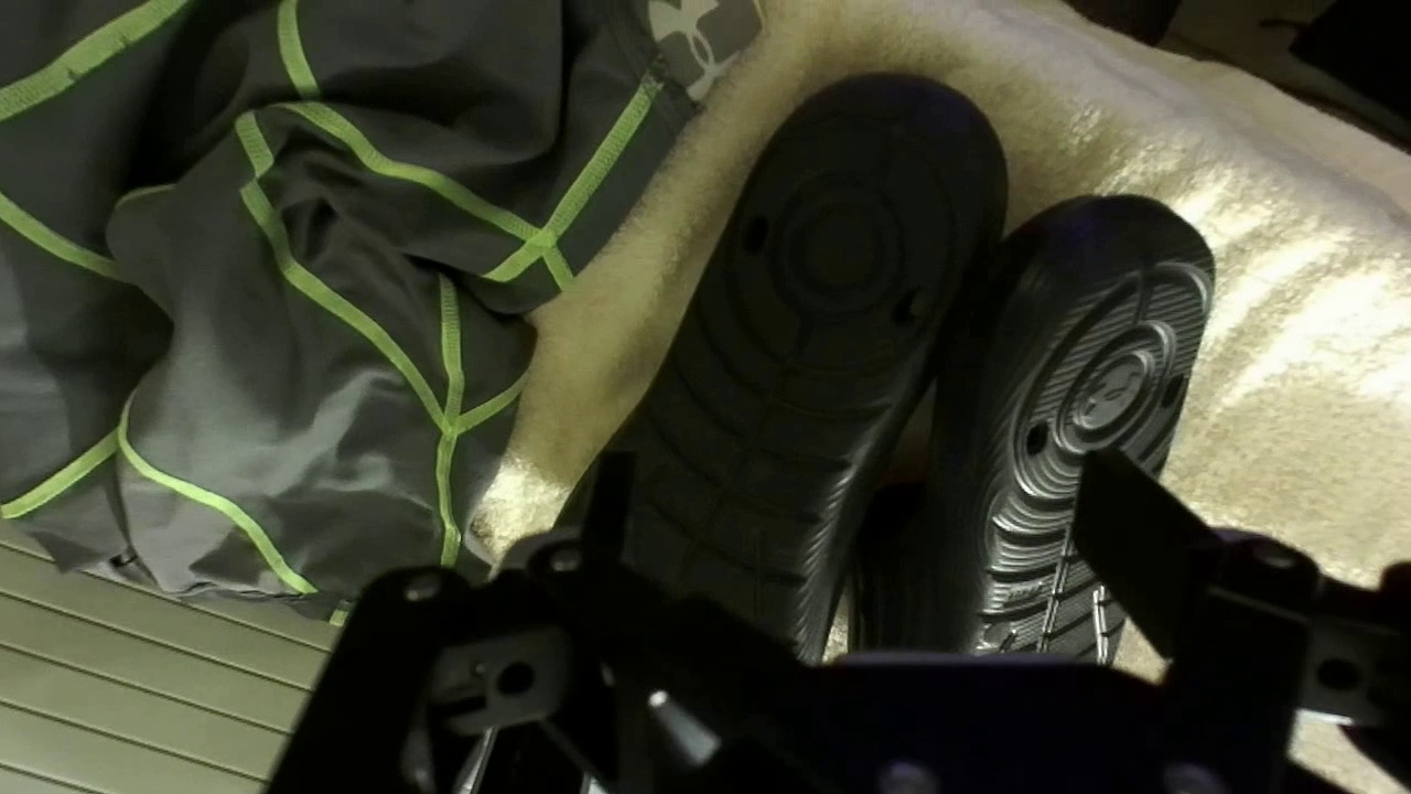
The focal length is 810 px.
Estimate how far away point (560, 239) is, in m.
0.27
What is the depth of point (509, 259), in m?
0.27
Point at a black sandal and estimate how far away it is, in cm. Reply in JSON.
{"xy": [816, 332], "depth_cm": 24.6}
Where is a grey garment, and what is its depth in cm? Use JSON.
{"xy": [364, 376], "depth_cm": 30.8}
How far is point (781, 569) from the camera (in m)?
0.27
